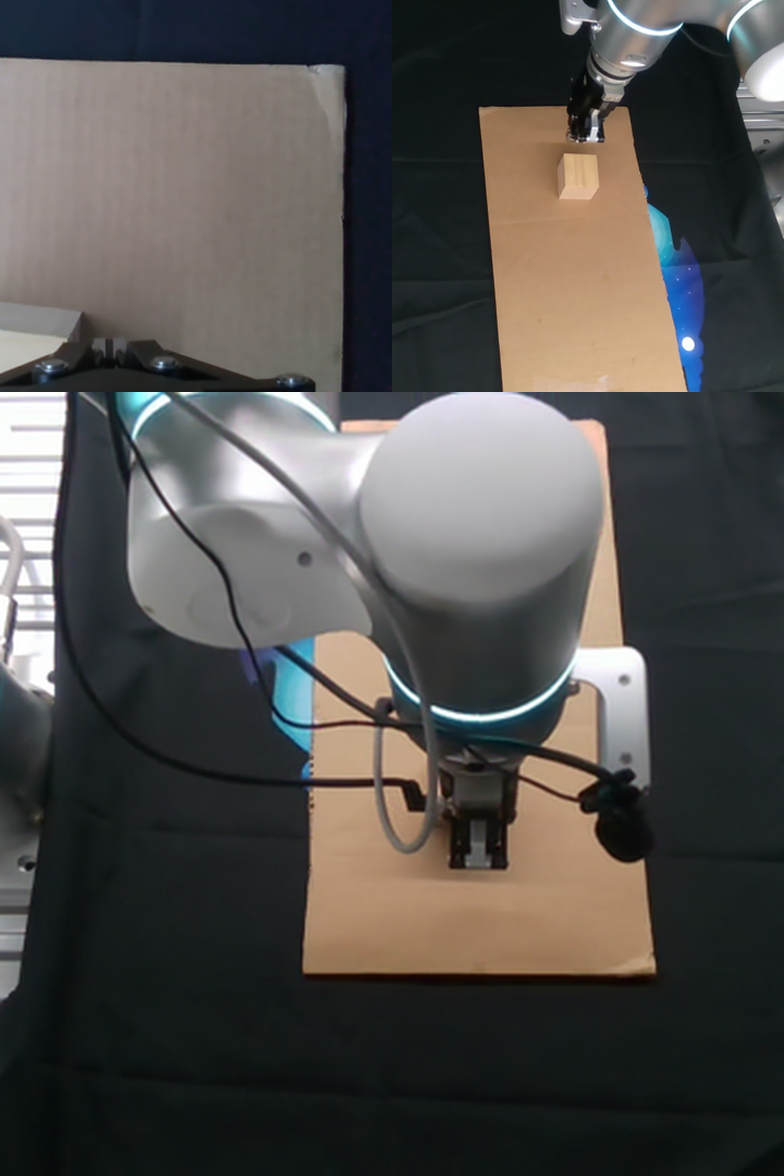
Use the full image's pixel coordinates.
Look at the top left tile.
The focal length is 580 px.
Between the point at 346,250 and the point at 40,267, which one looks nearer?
the point at 40,267

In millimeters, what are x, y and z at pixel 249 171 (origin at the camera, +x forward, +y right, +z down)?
(304, 27, -13)

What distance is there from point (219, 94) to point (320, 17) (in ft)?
0.219

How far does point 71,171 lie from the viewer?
11.57 inches

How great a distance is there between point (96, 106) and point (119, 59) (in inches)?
1.10

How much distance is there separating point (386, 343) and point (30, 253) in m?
0.186

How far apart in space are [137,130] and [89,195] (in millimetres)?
41

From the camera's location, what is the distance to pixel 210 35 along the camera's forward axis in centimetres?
30.8

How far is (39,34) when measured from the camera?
29.8 centimetres

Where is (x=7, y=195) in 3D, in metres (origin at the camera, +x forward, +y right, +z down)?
(0.290, -0.097, 0.000)

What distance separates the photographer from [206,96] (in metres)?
0.303

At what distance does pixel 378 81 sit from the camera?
31.6 cm

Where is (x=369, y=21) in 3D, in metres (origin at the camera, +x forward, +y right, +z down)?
(0.317, 0.089, -0.091)

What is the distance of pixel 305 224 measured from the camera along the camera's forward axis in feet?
1.002

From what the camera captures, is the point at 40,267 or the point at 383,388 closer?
the point at 40,267

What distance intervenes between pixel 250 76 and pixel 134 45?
0.062m

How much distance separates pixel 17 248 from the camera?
0.950 ft

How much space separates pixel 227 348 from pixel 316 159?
10.6 centimetres

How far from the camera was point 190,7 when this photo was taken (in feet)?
1.009

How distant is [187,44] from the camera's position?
0.306m
